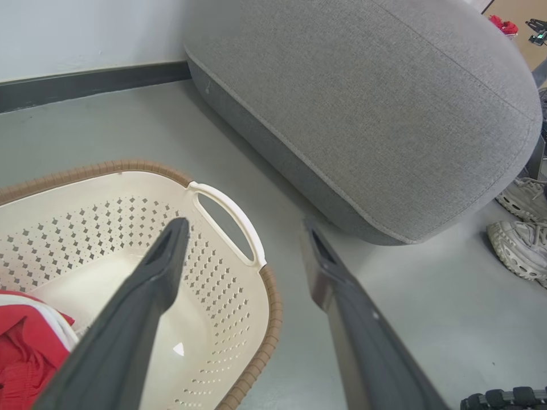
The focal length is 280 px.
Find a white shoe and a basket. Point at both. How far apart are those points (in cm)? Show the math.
White shoe: pixel (534, 246), depth ≈ 63.3 cm
Basket: pixel (50, 238), depth ≈ 26.5 cm
Offset across the image ≈ 90.2 cm
Depth offset = 63.3 − 26.5 = 36.8 cm
Straight-line distance = √(offset across the image² + depth offset²) = √(90.2² + 36.8²) = 97.4 cm
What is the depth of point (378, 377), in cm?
6.4
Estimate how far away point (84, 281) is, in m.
0.319
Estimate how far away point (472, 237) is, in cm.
69.3
